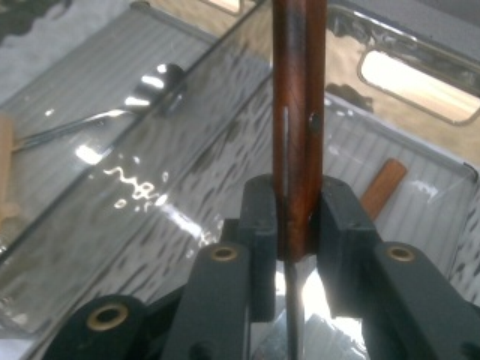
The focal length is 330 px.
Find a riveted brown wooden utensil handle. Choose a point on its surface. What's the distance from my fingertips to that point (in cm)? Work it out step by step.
Where the fingertips would meet: at (290, 205), depth ≈ 11.2 cm
Riveted brown wooden utensil handle: at (296, 134), depth ≈ 8.7 cm
Ahead = object depth − fingertip depth = 8.7 − 11.2 = -2.5 cm
Right of the fingertips ≈ -0.1 cm
Down from the fingertips ≈ -2.1 cm
Total distance = √(ahead² + right² + down²) = √((-2.5)² + (-0.1)² + (-2.1)²) = 3.3 cm
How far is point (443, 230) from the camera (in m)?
0.224
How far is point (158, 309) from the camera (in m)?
0.063
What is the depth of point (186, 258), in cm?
20.4
